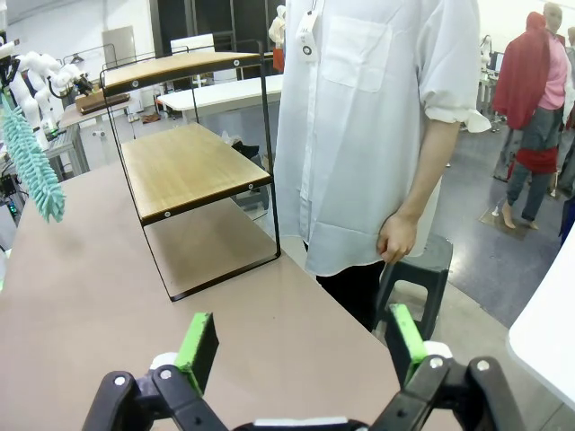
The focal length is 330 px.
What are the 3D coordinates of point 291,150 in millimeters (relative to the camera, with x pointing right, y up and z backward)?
(9, 177, -768)

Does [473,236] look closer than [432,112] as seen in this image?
No

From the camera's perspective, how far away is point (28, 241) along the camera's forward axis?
660 millimetres

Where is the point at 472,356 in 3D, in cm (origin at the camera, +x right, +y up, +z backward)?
(79.2, -57.3, -115.3)

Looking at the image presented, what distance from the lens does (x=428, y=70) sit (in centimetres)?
47.9

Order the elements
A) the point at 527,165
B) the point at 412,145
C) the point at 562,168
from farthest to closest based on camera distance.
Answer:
the point at 562,168 → the point at 527,165 → the point at 412,145

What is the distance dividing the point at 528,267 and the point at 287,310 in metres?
1.815

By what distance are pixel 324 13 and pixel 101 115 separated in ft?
6.579

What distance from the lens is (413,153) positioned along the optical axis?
598mm

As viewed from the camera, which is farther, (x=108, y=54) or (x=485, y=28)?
(x=108, y=54)

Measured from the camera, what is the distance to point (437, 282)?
1144 mm

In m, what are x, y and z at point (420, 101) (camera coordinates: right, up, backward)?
(0.246, 0.227, -0.539)

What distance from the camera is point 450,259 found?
3.810ft

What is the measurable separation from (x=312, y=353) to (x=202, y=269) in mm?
256

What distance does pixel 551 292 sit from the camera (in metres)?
0.441

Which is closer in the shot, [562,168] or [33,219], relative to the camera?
[33,219]

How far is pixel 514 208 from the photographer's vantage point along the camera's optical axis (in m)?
2.094

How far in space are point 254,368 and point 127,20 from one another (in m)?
7.282

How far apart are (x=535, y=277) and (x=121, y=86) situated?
6.794ft

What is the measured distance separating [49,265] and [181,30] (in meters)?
7.539

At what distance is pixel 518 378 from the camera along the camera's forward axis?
40.22 inches

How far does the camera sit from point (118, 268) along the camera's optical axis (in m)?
0.572

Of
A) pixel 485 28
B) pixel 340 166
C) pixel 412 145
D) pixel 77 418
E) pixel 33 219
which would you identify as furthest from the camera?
pixel 485 28
